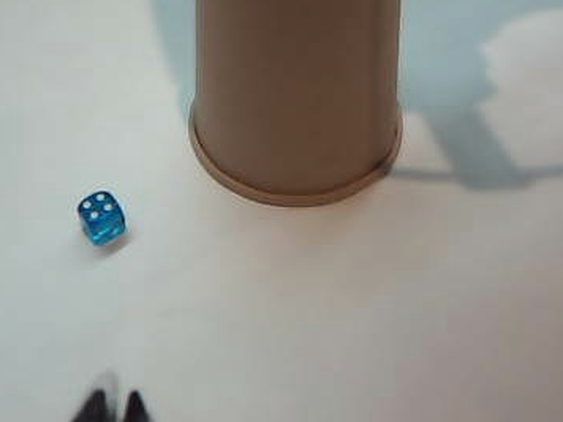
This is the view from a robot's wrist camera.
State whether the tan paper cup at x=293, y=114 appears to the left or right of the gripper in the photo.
right
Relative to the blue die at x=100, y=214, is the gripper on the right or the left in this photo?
right
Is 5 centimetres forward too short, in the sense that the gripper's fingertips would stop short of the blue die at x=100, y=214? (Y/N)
Y.
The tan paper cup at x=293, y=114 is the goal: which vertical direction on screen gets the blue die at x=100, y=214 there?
up
